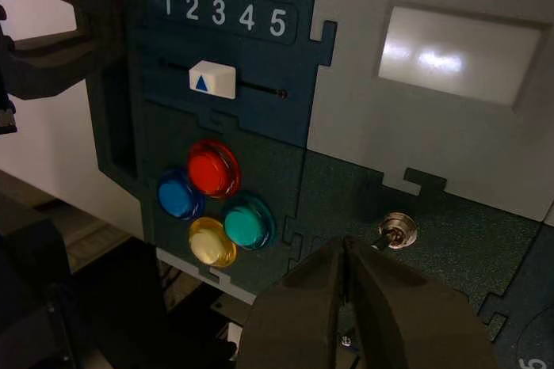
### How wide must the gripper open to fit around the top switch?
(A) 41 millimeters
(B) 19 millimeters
B

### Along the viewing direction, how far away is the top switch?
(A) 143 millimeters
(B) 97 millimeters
A

